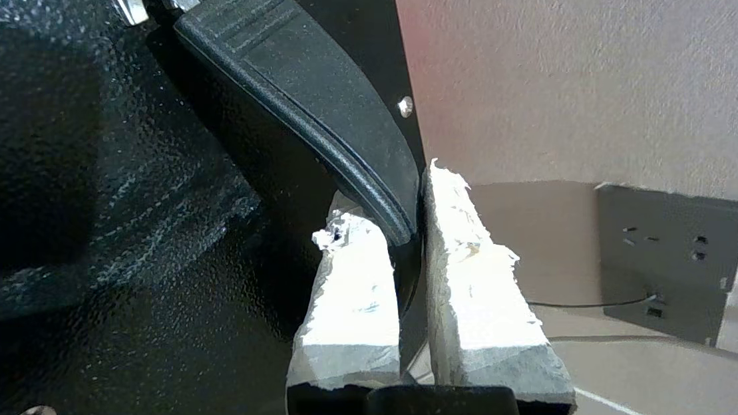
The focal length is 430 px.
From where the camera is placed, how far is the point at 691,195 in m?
0.292

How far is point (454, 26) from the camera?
30.9cm

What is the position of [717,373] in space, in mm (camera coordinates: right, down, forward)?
(325, 155, 397)

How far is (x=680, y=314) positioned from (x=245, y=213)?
39.7cm

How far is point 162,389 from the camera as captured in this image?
120 mm

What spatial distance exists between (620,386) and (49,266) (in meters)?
0.590

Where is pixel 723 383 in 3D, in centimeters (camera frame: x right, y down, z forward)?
(33.2, 16.5, 39.9)

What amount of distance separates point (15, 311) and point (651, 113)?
32.4 centimetres

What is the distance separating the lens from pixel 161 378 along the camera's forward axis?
4.64 inches

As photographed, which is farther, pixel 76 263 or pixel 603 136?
pixel 603 136

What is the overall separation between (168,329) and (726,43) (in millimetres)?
292

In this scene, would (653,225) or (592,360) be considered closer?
(653,225)

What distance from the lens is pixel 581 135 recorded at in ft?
1.020

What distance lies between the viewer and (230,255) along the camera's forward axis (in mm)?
128

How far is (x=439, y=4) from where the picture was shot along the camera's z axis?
0.997 feet

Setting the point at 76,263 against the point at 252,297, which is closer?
the point at 76,263

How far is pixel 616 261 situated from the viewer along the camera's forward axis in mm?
369
